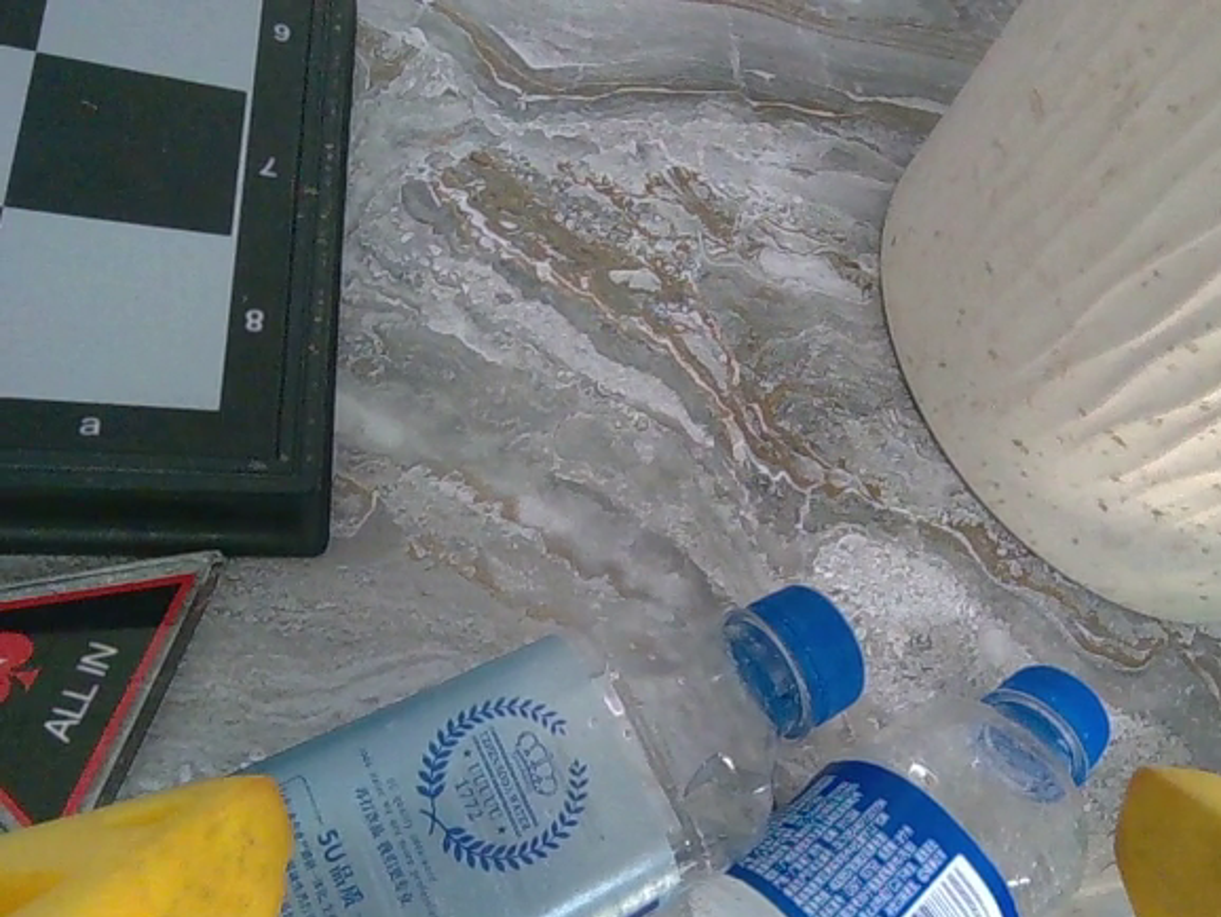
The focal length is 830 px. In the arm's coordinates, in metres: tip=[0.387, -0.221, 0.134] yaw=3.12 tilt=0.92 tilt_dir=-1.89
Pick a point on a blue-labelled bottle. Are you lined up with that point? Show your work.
Blue-labelled bottle: pixel (514, 812)
Spot straight below the gripper: (578, 838)
Gap right in the picture ≈ -0.011 m
Gap up in the picture ≈ 0.004 m
Picture right, in the arm's axes = (cos(yaw), sin(yaw)) = (cos(3.12), sin(3.12)) = (-1.000, 0.022)
Picture up, in the arm's axes = (-sin(yaw), cos(yaw)) = (-0.022, -1.000)
Move = gap right · picture right + gap up · picture up = -0.011 · (-1.000, 0.022) + 0.004 · (-0.022, -1.000) = (0.011, -0.004) m
New position = tip + move = (0.387, -0.221) + (0.011, -0.004) = (0.398, -0.225) m
Distance to move = √(0.011² + (-0.004)²) = 0.012 m
Lined up (within 0.02 m)? 0.012 < 0.02, so yes
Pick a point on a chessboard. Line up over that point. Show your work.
Chessboard: pixel (176, 127)
Spot straight below the gripper: (578, 838)
Gap right in the picture ≈ -0.095 m
Gap up in the picture ≈ 0.142 m
Picture right, in the arm's axes = (cos(yaw), sin(yaw)) = (cos(3.12), sin(3.12)) = (-1.000, 0.022)
Picture up, in the arm's axes = (-sin(yaw), cos(yaw)) = (-0.022, -1.000)
Move = gap right · picture right + gap up · picture up = -0.095 · (-1.000, 0.022) + 0.142 · (-0.022, -1.000) = (0.092, -0.144) m
New position = tip + move = (0.387, -0.221) + (0.092, -0.144) = (0.479, -0.365) m
Distance to move = √(0.092² + (-0.144)²) = 0.171 m
Already lined up (within 0.02 m)? 0.171 ≥ 0.02, so no
